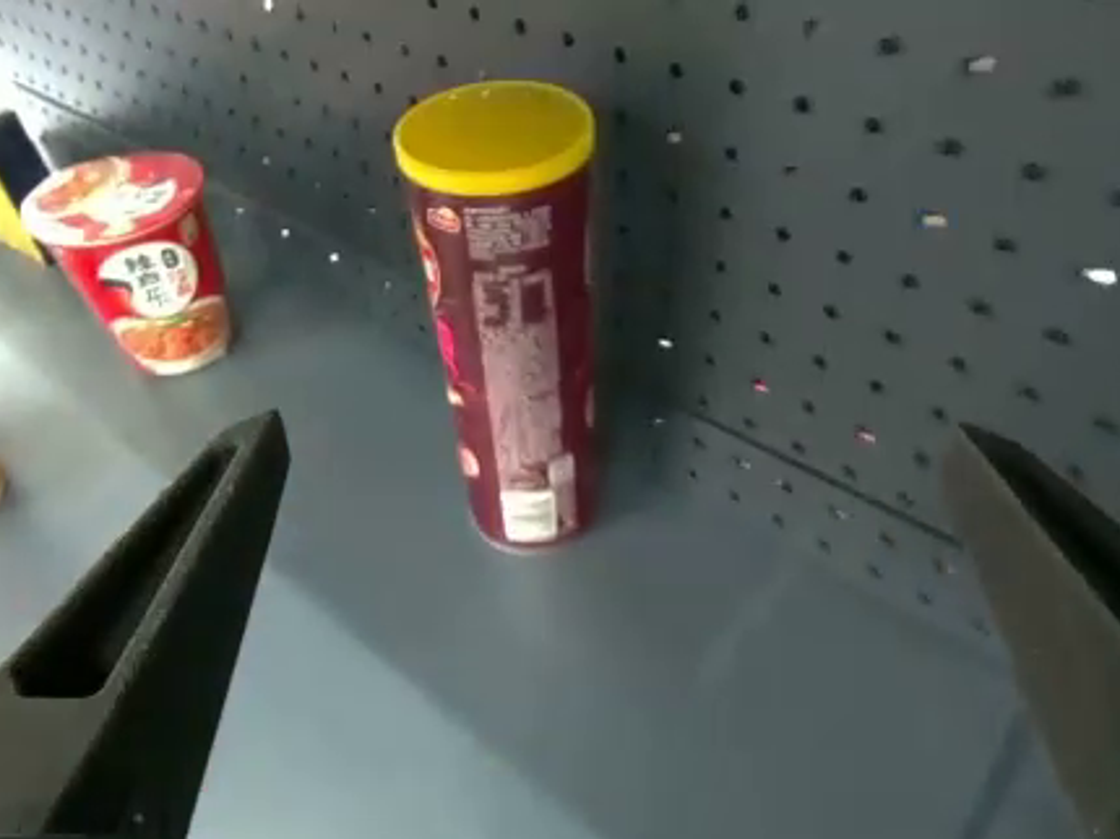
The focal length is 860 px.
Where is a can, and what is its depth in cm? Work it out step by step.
Position in the image: (506, 311)
Opposite edges: (433, 313), (595, 313)
Size in pixels = 595 − 433 = 162 px
Physical size ≈ 6.5 cm
Depth = focal length × physical size ÷ size in pixels = 860 × 6.5 ÷ 162 = 34.5 cm
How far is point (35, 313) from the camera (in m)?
0.625
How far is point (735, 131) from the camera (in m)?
0.340
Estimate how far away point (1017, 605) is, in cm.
10.2
